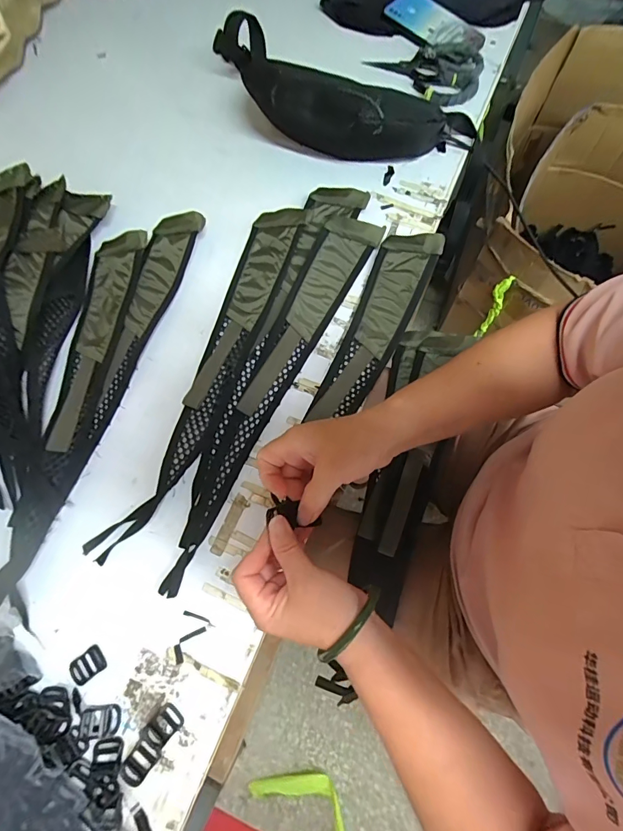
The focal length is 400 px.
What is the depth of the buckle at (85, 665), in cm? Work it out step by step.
Edge pixels: (71, 678), (103, 653)
Real size ~ 4.2 cm
Size in pixels = sqrt((103 - 71)**2 + (678 - 653)**2) = 41 px
Depth = focal length * real size / size in pixels = 400 * 4.2 / 41 = 41.0 cm
